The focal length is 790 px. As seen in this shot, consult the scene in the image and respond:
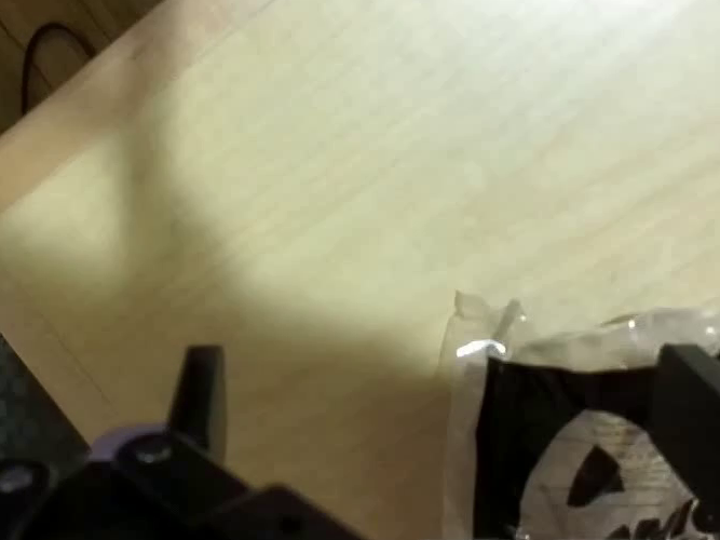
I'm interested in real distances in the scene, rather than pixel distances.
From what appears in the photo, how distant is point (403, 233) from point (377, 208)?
0.012 metres

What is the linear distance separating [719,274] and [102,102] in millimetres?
208

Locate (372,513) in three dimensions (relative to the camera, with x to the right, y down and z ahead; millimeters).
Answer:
(4, 87, 280)

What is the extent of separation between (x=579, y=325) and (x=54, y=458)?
1.562ft

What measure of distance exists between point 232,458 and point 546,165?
0.147 meters

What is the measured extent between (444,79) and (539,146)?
37 millimetres

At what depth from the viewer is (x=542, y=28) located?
25.1cm

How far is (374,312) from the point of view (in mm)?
268

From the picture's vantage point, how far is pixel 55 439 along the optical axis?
1.969ft

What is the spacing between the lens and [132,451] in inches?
4.39

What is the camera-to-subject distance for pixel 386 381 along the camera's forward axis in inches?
10.72

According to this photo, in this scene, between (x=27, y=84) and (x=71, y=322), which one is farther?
(x=27, y=84)

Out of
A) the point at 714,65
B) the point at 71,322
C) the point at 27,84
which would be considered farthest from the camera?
the point at 27,84

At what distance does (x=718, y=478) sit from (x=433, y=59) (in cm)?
15.8

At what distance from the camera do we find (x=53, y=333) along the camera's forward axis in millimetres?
276

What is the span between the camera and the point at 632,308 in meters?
0.264

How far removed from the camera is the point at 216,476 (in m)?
0.107

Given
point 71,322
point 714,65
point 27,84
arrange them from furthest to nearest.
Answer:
1. point 27,84
2. point 71,322
3. point 714,65

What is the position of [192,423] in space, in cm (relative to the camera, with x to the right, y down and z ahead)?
(-2.7, 2.5, 12.4)

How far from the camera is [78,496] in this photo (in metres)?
0.109

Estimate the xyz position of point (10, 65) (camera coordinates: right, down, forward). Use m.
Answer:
(-0.465, -0.272, 1.029)

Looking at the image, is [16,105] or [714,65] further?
[16,105]

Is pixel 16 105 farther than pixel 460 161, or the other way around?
pixel 16 105
